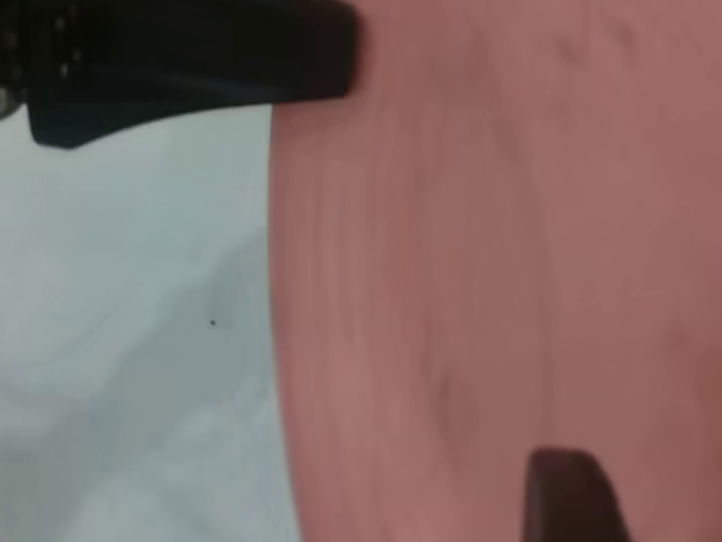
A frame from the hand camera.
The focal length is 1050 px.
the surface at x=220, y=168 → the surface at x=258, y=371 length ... 5 in
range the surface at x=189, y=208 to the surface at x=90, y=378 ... 4 in
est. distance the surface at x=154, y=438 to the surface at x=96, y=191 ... 8 in
